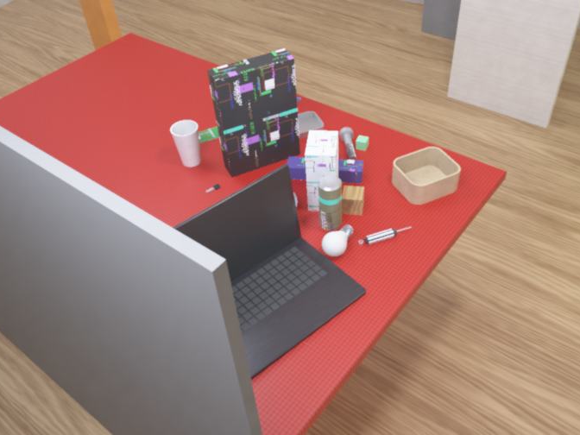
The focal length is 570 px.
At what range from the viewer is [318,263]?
126.9 centimetres

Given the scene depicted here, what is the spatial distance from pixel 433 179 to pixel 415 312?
0.690m

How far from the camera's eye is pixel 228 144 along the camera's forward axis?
1452mm

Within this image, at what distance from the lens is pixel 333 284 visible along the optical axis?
4.016 feet

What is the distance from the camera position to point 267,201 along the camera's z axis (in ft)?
3.997

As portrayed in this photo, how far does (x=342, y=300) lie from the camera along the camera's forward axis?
1.191 m

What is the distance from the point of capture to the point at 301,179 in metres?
1.498

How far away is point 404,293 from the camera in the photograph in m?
1.208

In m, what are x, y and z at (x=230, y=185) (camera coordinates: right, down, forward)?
(-0.156, -0.085, 1.504)

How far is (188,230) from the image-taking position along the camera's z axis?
111.6 cm

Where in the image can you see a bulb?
(337,241)

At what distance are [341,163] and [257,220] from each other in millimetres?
354

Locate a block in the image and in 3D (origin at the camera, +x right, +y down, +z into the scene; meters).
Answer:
(352,200), at (0.149, -0.040, 1.362)

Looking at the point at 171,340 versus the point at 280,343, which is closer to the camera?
the point at 171,340

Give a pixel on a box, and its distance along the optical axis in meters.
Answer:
(256, 111), 1.428 meters

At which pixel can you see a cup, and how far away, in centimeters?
[187,141], 150.4 centimeters

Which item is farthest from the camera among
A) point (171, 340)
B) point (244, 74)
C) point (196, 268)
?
point (244, 74)

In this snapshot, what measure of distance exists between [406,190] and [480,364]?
762 millimetres

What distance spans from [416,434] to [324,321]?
2.439 ft

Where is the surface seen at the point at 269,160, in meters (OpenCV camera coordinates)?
(-0.055, -0.155, 1.544)

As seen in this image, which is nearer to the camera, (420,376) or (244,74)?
(244,74)
